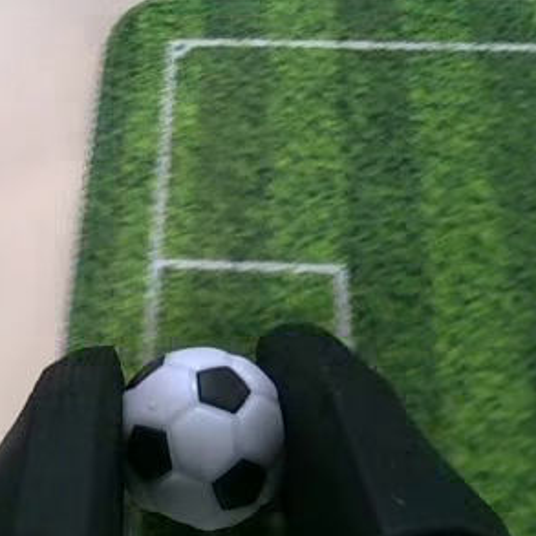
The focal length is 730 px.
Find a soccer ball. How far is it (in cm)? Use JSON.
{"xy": [203, 436], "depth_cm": 7.9}
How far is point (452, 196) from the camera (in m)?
0.124
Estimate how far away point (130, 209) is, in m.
0.124
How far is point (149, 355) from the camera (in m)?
0.112
